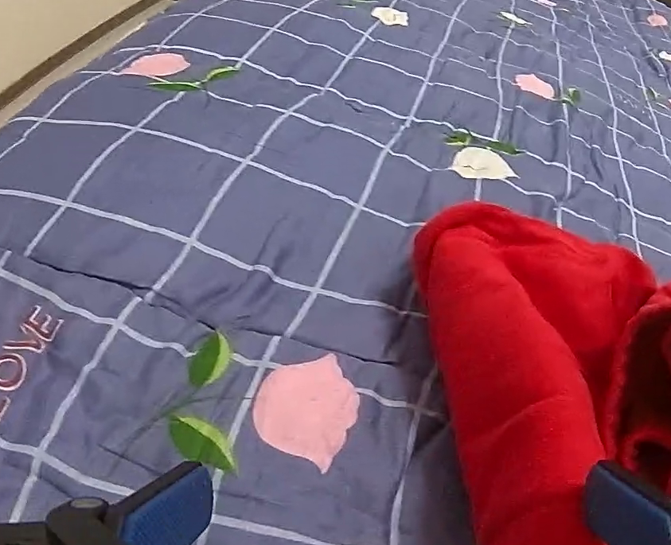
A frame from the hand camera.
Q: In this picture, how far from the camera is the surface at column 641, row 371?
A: 19.2 centimetres or so.
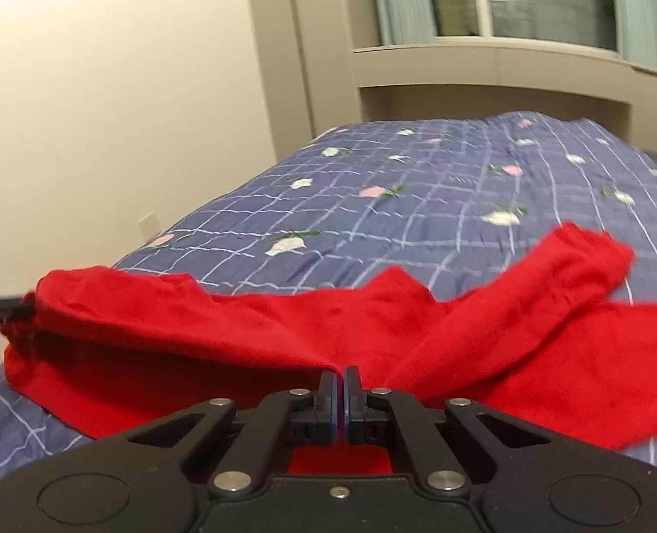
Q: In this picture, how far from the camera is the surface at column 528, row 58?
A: 124.1 centimetres or so.
